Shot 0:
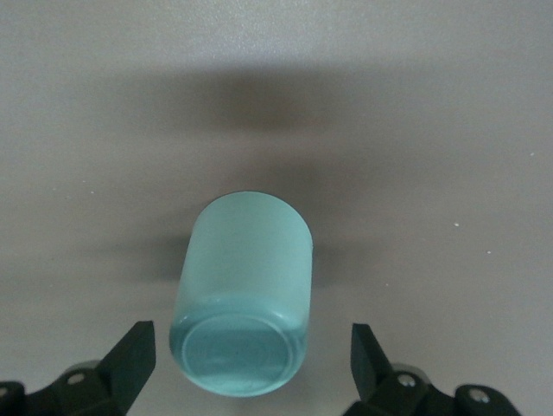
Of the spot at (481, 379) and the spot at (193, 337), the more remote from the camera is the spot at (481, 379).
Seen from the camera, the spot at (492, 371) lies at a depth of 25 cm.
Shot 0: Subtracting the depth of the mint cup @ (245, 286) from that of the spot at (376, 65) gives 4 cm.
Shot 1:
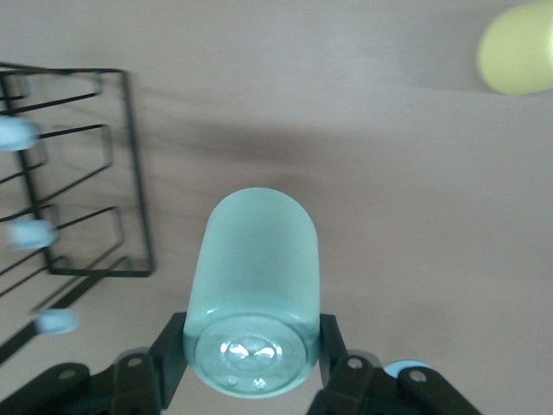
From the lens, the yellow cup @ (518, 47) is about 26 cm away.
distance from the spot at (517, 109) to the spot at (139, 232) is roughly 41 cm
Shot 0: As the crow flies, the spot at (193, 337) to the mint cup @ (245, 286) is 3 cm.
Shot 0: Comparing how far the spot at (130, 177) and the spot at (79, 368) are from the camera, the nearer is the spot at (79, 368).
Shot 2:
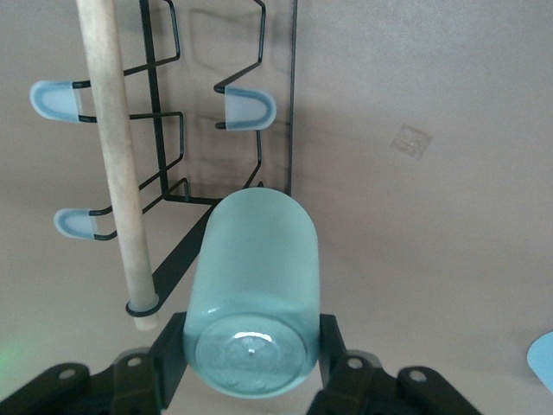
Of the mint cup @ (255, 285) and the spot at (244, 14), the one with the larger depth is the spot at (244, 14).
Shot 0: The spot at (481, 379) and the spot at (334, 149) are 22 cm apart.
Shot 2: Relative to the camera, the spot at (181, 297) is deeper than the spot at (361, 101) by 11 cm.
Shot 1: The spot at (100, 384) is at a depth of 11 cm.
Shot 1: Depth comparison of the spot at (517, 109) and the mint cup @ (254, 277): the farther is the spot at (517, 109).
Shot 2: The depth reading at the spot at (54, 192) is 37 cm.
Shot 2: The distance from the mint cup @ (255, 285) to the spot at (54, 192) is 34 cm.
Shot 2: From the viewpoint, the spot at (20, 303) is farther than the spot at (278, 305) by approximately 31 cm.
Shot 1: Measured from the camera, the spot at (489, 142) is 33 cm away.
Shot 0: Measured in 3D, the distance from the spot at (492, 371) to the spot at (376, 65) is 24 cm.
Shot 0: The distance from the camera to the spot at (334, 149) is 18 cm.
